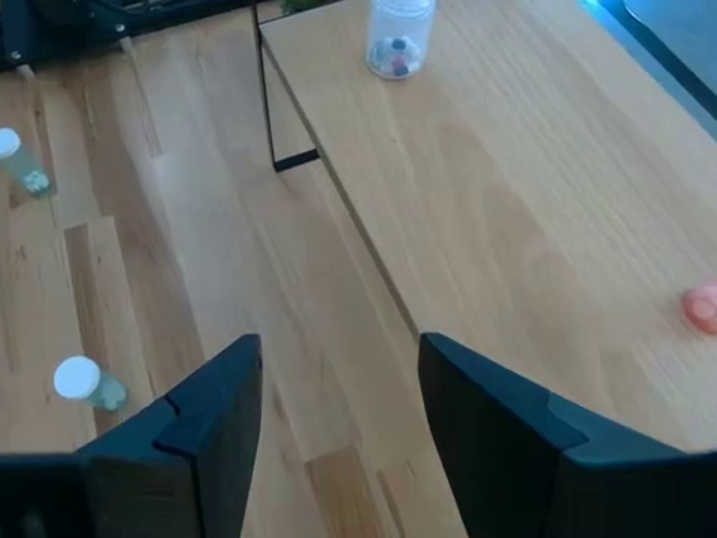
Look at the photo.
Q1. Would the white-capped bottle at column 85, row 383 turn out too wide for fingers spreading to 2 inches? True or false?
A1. False.

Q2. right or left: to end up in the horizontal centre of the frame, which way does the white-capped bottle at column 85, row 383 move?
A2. right

